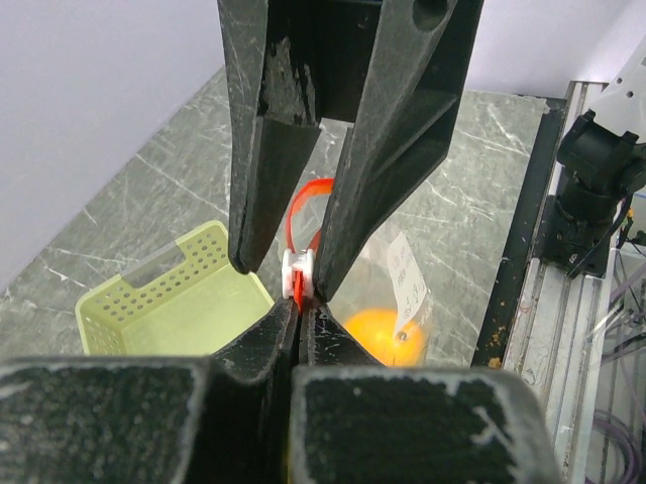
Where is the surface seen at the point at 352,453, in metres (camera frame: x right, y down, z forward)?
(0.002, 0.016, 0.030)

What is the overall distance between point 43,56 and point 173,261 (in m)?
0.386

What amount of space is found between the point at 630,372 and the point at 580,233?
226 millimetres

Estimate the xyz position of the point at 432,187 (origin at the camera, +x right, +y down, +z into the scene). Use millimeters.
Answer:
(167, -87, 598)

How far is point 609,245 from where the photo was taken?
0.480 metres

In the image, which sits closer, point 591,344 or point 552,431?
point 552,431

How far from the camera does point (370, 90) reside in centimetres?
10.1

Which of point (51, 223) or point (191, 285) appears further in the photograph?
point (51, 223)

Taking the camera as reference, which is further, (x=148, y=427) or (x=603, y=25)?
(x=603, y=25)

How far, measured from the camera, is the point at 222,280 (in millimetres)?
566

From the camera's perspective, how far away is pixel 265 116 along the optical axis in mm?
115

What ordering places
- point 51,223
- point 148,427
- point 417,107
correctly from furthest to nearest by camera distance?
point 51,223, point 417,107, point 148,427

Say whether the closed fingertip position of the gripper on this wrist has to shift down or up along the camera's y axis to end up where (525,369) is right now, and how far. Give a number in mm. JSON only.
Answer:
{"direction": "down", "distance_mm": 116}

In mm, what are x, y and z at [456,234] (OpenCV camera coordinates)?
(184, -14, 540)

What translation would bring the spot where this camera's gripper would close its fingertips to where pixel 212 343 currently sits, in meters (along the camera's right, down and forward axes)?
(-0.143, 0.109, 0.361)

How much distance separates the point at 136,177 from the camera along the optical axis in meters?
0.746

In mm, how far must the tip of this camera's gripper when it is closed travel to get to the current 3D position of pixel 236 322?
398

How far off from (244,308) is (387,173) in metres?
0.438

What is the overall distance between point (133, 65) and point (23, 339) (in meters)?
0.509

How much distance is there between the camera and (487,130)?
648 mm

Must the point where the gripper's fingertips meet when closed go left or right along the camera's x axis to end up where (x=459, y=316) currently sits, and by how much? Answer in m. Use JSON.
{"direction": "right", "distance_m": 0.163}

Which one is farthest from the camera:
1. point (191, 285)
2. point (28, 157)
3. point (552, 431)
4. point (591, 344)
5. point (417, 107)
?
point (28, 157)

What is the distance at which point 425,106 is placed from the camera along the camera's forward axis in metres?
0.128

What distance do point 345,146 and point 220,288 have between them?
1.583 ft

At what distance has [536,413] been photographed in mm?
34

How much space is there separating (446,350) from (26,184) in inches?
26.74

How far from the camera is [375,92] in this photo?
101 millimetres
